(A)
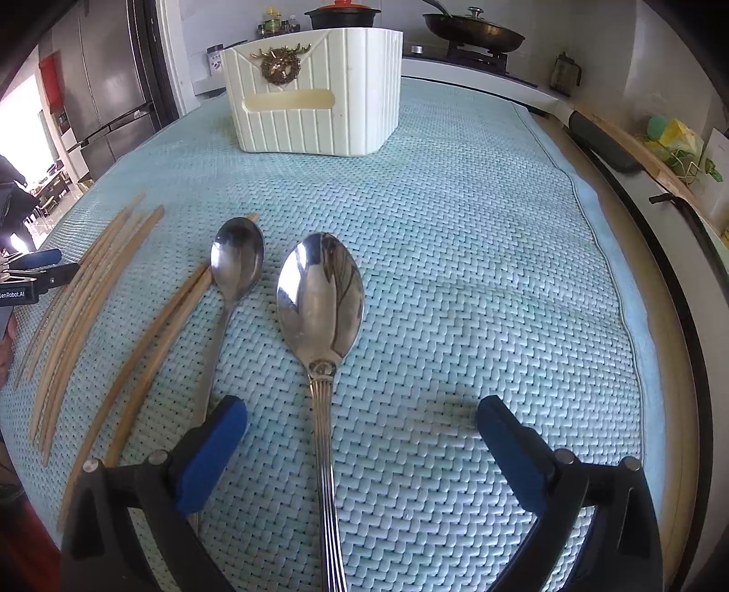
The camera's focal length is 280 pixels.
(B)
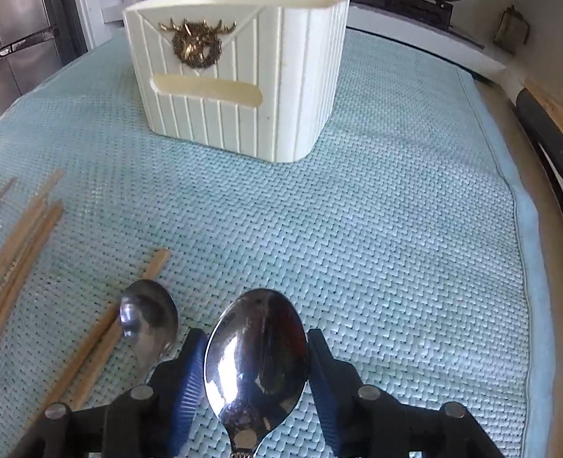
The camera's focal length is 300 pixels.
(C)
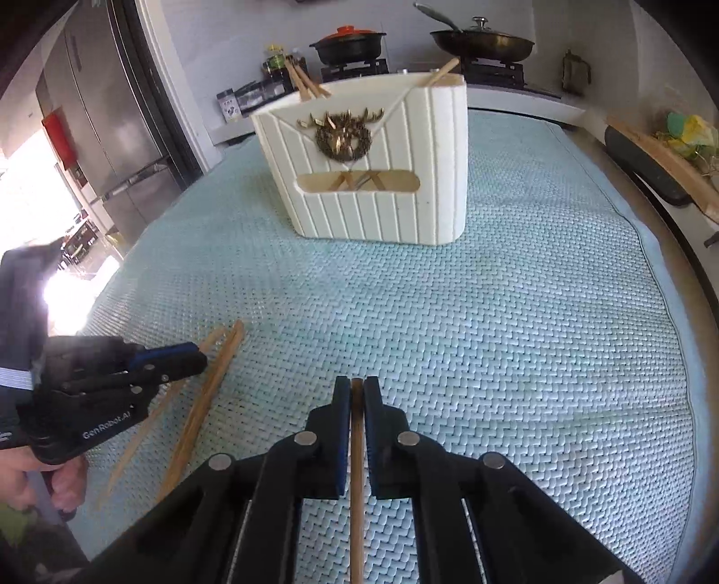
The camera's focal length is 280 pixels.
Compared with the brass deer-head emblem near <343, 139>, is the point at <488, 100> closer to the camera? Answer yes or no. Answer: no
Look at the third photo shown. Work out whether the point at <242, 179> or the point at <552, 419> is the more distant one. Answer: the point at <242, 179>
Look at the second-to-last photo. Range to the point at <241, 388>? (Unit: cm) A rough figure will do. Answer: 9 cm
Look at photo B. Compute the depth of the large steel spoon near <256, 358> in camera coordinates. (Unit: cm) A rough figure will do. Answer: 10 cm
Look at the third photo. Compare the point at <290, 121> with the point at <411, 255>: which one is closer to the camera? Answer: the point at <290, 121>
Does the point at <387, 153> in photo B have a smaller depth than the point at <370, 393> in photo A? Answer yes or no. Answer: no
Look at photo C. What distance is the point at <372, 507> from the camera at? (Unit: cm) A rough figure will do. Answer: 11 cm
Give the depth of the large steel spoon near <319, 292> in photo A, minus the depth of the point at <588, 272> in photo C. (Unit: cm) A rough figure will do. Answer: -4 cm
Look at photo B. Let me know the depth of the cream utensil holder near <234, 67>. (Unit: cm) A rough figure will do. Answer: 16 cm
